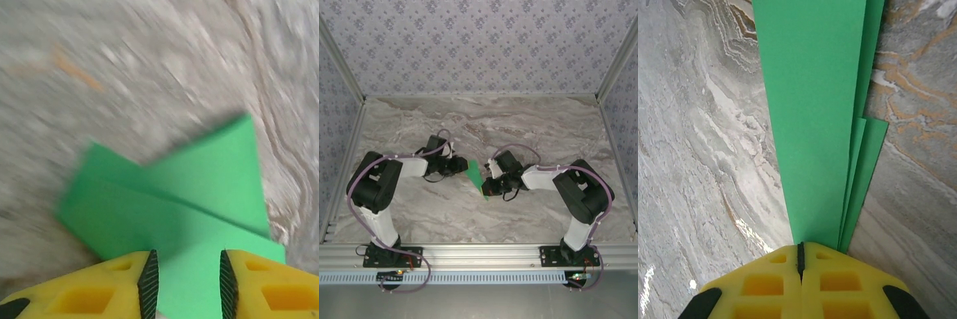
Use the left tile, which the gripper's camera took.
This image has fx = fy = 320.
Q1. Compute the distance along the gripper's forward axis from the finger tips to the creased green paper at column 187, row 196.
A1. About 1.6 cm

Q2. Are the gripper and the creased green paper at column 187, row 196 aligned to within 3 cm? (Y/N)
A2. Y

